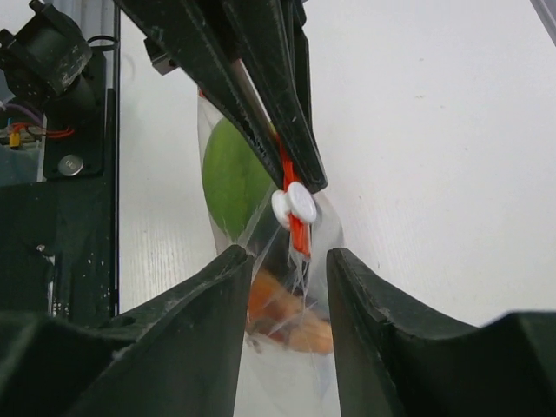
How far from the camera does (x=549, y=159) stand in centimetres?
51.2

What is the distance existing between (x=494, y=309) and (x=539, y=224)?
0.453ft

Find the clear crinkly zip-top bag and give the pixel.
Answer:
(327,221)

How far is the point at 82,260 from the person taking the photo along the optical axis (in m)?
0.438

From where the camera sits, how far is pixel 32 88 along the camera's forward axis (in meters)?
0.405

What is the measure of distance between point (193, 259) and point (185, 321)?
0.380m

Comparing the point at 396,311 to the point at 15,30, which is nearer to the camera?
the point at 396,311

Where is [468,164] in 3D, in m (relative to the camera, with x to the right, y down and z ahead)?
(0.264, -0.061, 0.505)

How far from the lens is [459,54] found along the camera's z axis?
0.581 metres

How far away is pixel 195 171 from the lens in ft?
1.603

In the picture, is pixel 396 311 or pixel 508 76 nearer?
pixel 396 311

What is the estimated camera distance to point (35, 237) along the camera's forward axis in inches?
17.54

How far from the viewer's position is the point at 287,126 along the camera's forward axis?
0.443 feet

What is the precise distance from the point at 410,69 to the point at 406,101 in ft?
0.201

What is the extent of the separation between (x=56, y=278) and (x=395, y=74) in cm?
53.0

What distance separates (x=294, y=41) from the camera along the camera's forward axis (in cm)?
16.6

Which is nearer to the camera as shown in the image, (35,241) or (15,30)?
(15,30)

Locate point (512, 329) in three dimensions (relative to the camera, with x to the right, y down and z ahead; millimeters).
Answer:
(21, 11, 32)
